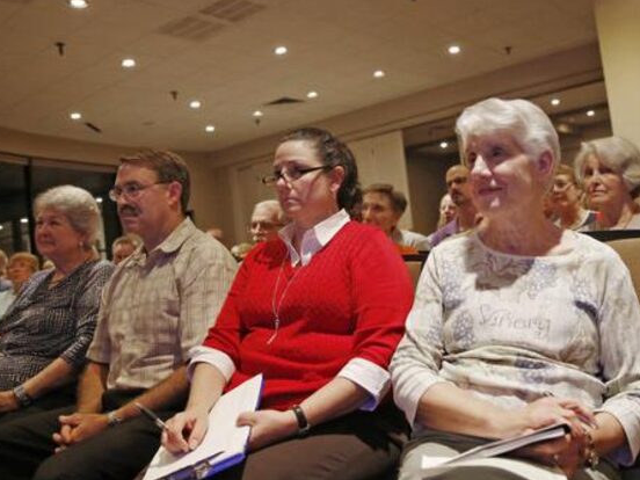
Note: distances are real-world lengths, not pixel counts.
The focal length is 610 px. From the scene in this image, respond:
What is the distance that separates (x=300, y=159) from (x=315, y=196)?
0.11 metres

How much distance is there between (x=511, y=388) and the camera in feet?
3.81

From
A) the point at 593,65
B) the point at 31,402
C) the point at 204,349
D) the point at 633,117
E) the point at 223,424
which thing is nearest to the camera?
the point at 223,424

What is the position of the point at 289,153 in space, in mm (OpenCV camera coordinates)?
(-81, -234, 1668)

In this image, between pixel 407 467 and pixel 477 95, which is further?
pixel 477 95

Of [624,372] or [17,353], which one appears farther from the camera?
[17,353]

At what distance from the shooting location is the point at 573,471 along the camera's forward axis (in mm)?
1015

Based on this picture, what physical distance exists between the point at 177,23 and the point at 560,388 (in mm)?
5836

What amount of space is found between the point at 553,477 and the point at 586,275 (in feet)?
1.37

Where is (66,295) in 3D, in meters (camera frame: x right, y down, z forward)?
(-0.93, 0.20, 2.36)

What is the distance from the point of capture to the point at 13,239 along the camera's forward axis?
32.3ft

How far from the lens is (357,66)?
315 inches

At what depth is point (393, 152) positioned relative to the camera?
407 inches

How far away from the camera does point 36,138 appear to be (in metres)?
9.80

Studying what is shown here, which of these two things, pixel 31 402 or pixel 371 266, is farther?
pixel 31 402

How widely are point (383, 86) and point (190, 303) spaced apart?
25.5 feet

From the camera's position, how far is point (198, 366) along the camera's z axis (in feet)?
5.36

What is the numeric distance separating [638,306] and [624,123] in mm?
4987

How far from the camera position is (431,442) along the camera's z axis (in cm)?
119

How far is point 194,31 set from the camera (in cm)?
635

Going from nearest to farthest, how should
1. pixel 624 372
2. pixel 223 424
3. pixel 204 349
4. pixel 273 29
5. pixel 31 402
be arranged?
pixel 624 372 → pixel 223 424 → pixel 204 349 → pixel 31 402 → pixel 273 29

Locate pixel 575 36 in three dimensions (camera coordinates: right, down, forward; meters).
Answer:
(3.27, -2.61, 7.54)

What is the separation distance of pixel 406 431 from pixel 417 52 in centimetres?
690
